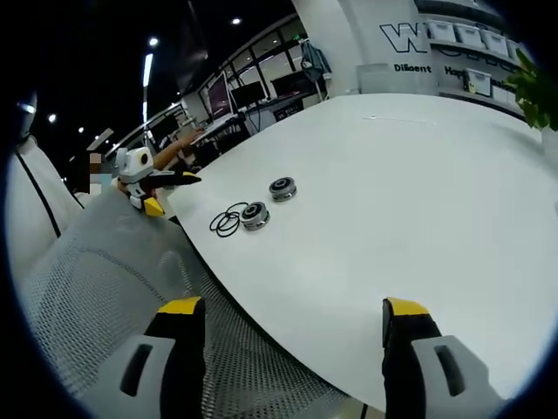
If you measured straight from the spot at (310, 78) to the spot at (407, 308) with a ruler, what would you get? Round it. 285 centimetres
When you look at this photo, can you tell me which of the two, the spot at (247, 255) or the spot at (310, 78), is positioned farther away from the camera that took it? the spot at (310, 78)
Which sits closer to the camera, the spot at (407, 308) or the spot at (336, 85), in this frame? the spot at (407, 308)
Is the spot at (321, 243) out past 46 centimetres from the camera? no
is the spot at (398, 130) closer than 20 centimetres to the camera no
Tell me the distance between the camera and the spot at (309, 182). Round it. 30 centimetres
